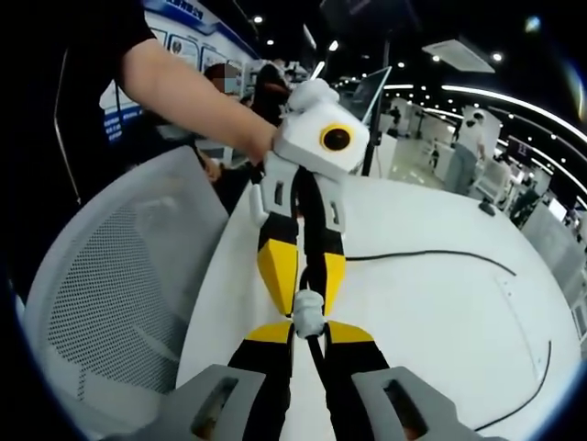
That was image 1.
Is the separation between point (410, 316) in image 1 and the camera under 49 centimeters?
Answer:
yes
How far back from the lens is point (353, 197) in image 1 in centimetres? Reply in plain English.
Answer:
It's 48.0 centimeters away.
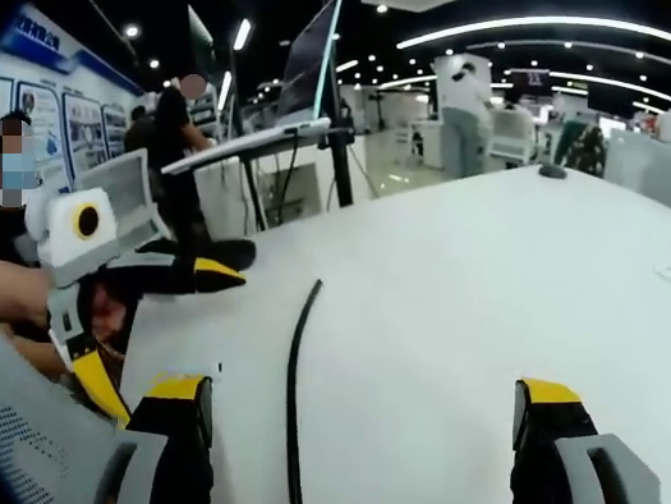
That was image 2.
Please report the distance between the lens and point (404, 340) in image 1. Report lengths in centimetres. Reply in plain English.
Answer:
I'd say 18.6 centimeters.
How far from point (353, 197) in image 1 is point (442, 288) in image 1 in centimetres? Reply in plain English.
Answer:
Around 31.0 centimeters, point to point.
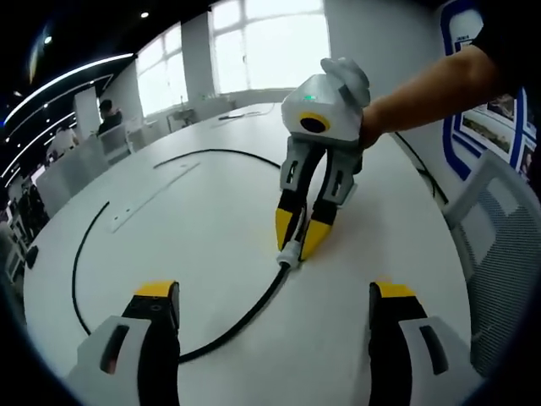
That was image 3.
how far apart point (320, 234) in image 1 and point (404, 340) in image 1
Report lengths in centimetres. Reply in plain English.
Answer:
Around 17.8 centimeters, point to point.
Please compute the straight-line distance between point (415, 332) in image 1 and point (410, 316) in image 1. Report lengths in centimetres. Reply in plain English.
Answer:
Just about 2.5 centimeters.
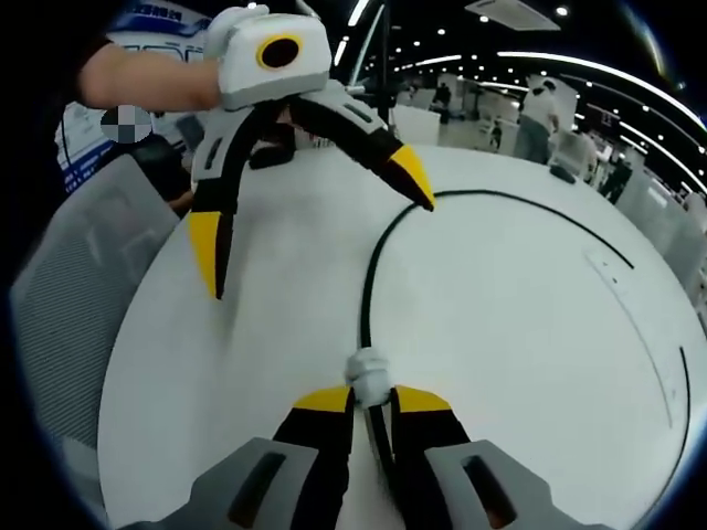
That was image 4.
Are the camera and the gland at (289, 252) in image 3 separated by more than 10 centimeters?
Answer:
yes
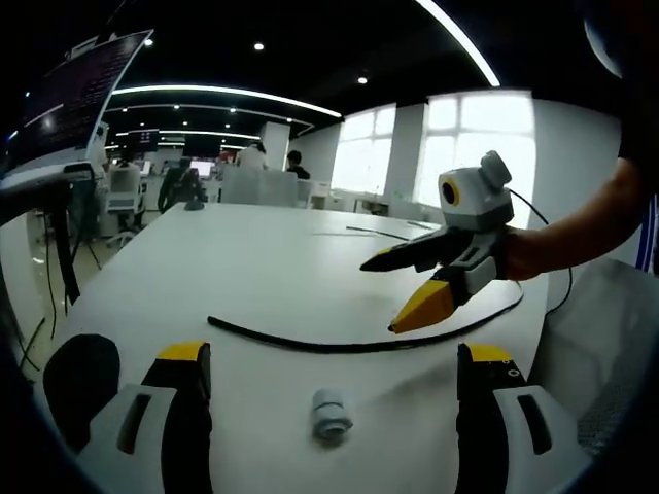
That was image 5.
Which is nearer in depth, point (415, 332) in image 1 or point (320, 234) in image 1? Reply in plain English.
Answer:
Point (320, 234) in image 1 sits closer.
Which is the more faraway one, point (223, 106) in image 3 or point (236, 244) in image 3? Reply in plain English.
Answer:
Looks like point (223, 106) in image 3.
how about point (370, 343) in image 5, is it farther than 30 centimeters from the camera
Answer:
no
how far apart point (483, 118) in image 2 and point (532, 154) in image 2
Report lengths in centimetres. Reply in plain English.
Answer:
It's about 89.5 centimeters.
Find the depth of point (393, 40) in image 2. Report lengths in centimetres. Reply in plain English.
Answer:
Somewhere near 411.8 centimeters.
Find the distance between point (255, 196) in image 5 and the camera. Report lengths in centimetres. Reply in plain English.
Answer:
The camera is 115.7 centimeters from point (255, 196) in image 5.
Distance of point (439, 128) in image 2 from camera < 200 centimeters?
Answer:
no
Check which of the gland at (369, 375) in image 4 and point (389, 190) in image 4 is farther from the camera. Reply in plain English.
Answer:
point (389, 190) in image 4
